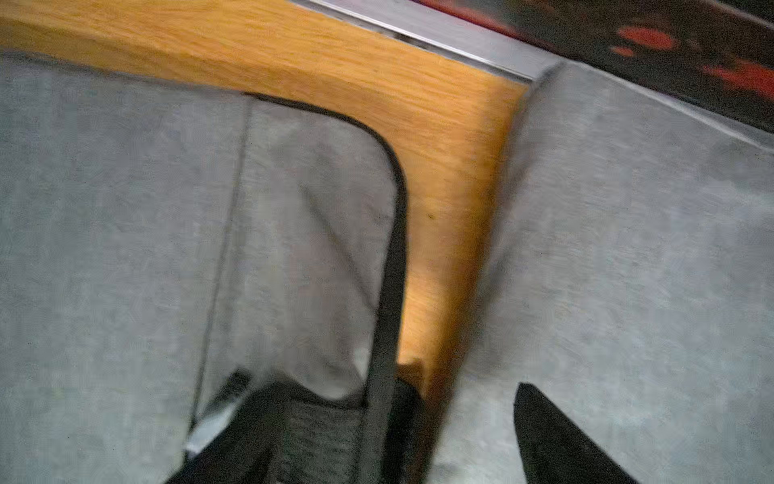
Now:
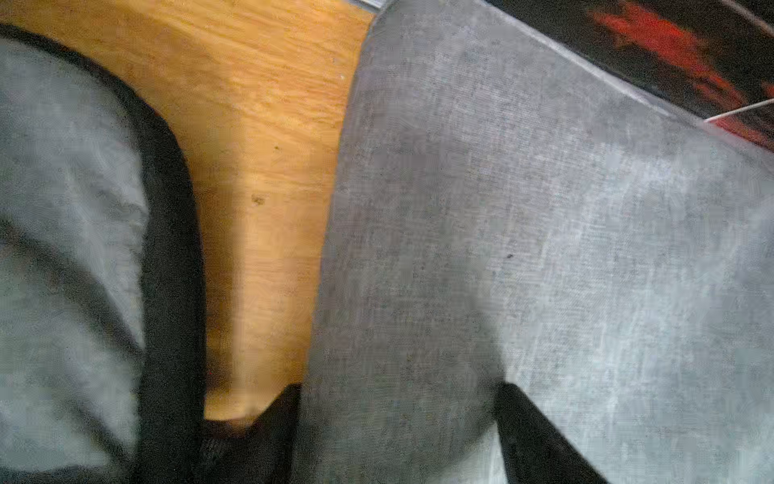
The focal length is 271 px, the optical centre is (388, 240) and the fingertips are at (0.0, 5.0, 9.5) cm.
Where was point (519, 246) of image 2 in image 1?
[641, 256]
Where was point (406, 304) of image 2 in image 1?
[551, 290]
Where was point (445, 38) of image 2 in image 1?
[585, 106]
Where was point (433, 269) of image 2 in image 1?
[574, 267]
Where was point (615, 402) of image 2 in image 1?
[725, 398]
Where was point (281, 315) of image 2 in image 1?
[439, 298]
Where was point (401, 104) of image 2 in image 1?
[552, 153]
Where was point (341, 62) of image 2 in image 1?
[492, 118]
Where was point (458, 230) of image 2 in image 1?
[593, 241]
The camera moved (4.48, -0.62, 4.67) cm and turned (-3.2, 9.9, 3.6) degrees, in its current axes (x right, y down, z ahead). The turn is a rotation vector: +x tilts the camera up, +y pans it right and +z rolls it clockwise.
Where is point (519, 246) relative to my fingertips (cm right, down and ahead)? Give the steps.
Match in image 1: (641, 256)
Lens distortion: small
With the camera's turn undone = (641, 256) rotated by (3.2, -9.9, -3.6) degrees = (565, 227)
Parallax in x = 565 - 519 = 46 px
Pixels from centre = 565 - 388 = 177 px
Depth = (focal length * move right - pixels from centre * move ahead) / parallax = (271 * 4.48 - 177 * 4.67) / 46 = (1214.08 - 826.59) / 46 = 387.49 / 46 = 8.4 cm
Right of the camera = (x - centre x) * depth / focal length = (519 - 388) * 8.4 / 271 = 4.1 cm
Down from the camera = (y - centre y) * depth / focal length = (246 - 240) * 8.4 / 271 = 0.2 cm
Offset = (right, down, depth) - fingertips = (4.1, 0.2, 8.4) - (0.0, 5.0, 9.5) = (4.1, -4.8, -1.1) cm
Would closing now pinch that exact spot? no
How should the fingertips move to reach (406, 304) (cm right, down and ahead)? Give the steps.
Match in image 1: (551, 290)
Lens distortion: small
With the camera's turn undone = (551, 290) rotated by (3.2, -9.9, -3.6) degrees = (494, 263)
Parallax in x = 494 - 406 = 88 px
Pixels from centre = 494 - 388 = 106 px
Depth = (focal length * move right - pixels from centre * move ahead) / parallax = (271 * 4.48 - 106 * 4.67) / 88 = (1214.08 - 495.02) / 88 = 719.06 / 88 = 8.2 cm
Right of the camera = (x - centre x) * depth / focal length = (406 - 388) * 8.2 / 271 = 0.5 cm
Down from the camera = (y - centre y) * depth / focal length = (304 - 240) * 8.2 / 271 = 1.9 cm
Offset = (right, down, depth) - fingertips = (0.5, 1.9, 8.2) - (0.0, 5.0, 9.5) = (0.5, -3.1, -1.3) cm
Would closing now pinch that exact spot? no
